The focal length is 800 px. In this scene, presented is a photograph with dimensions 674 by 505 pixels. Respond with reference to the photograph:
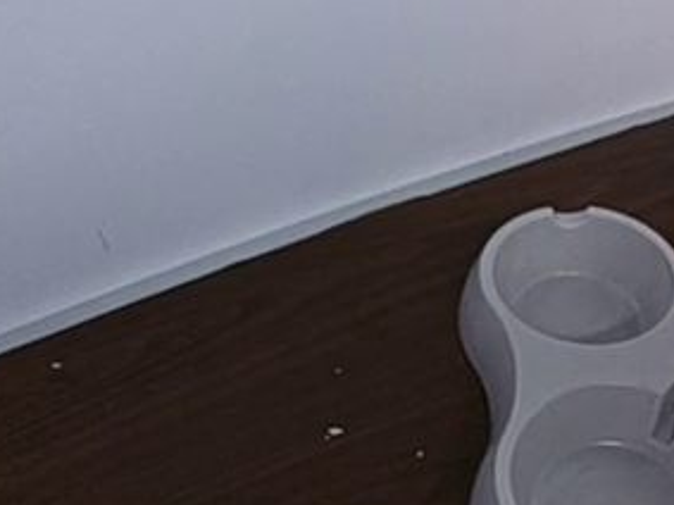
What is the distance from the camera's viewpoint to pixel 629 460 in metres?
0.44

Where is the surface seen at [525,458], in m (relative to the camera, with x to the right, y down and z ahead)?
(0.101, 0.113, 0.420)

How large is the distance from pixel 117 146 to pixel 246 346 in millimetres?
166

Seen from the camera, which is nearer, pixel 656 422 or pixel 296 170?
pixel 656 422

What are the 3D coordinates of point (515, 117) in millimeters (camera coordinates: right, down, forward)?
(153, -118, 679)

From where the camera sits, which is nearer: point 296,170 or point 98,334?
point 98,334

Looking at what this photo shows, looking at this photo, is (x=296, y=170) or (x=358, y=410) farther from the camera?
(x=296, y=170)

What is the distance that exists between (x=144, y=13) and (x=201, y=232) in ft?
0.60

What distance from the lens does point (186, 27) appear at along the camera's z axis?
0.52 metres

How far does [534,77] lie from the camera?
66.0 centimetres

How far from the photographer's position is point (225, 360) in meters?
0.54

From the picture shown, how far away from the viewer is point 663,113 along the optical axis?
0.72m

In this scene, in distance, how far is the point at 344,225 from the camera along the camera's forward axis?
0.63 meters

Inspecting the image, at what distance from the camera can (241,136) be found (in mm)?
589

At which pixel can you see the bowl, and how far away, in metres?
(610,408), 0.437 metres

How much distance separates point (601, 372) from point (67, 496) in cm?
33.5

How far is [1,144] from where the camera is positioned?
51.6cm

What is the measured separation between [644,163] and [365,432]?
356 millimetres
